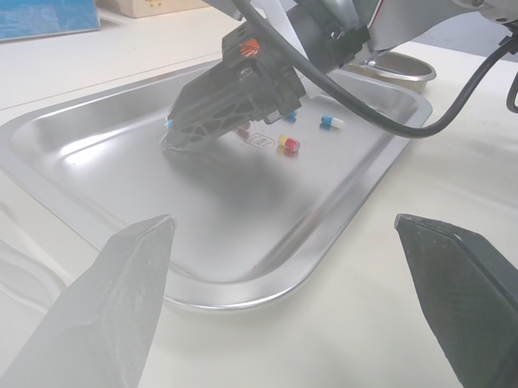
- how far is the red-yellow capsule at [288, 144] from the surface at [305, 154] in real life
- Approximately 1.5 cm
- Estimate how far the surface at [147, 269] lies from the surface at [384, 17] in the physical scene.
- Approximately 18.3 cm
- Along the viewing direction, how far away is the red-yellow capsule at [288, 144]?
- Approximately 24.4 cm
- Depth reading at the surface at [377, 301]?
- Approximately 14.5 cm
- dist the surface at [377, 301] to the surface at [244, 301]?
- Approximately 6.8 cm
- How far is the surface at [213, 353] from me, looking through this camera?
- Approximately 11.7 cm
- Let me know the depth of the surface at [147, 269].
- Approximately 7.7 cm
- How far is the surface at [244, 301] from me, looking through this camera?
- Approximately 11.3 cm
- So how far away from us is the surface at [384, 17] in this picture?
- Approximately 17.9 cm
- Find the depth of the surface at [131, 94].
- Approximately 25.7 cm
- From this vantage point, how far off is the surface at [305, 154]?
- Approximately 24.3 cm
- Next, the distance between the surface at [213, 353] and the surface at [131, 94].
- Approximately 21.4 cm
